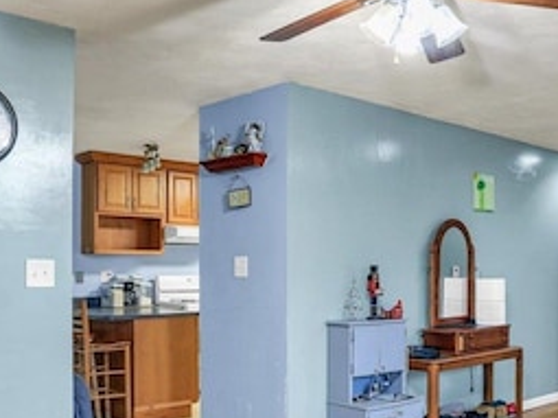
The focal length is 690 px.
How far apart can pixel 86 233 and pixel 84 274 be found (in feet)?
1.42

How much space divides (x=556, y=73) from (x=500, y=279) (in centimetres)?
217

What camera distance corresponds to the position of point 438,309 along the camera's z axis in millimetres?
5056

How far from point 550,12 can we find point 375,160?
1.89 meters

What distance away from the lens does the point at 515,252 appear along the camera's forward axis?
19.2 ft

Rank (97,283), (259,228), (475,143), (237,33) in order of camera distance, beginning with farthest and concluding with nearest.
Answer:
(97,283) → (475,143) → (259,228) → (237,33)

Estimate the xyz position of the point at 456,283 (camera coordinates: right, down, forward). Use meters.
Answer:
(1.39, 0.58, 5.24)

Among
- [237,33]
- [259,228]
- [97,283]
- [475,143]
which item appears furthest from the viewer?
[97,283]

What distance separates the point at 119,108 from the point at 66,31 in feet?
5.56

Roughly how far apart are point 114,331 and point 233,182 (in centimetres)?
206

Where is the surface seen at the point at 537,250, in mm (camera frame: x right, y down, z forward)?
(2365, 375, 6073)

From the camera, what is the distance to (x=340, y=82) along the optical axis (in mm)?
4278

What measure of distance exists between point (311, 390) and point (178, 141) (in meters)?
3.10

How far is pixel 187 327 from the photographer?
6.15 meters

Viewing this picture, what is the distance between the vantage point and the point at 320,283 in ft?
14.4

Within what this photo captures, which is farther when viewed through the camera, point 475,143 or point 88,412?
point 475,143

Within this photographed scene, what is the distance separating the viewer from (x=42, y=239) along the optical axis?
3.39m

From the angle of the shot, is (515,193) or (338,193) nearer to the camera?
(338,193)

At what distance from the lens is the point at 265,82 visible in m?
4.32

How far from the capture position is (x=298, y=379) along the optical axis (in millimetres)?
4188

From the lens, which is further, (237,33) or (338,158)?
(338,158)

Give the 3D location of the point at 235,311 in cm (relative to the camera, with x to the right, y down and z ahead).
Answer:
(-27, 68, 457)

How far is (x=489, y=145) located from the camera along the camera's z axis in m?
5.71
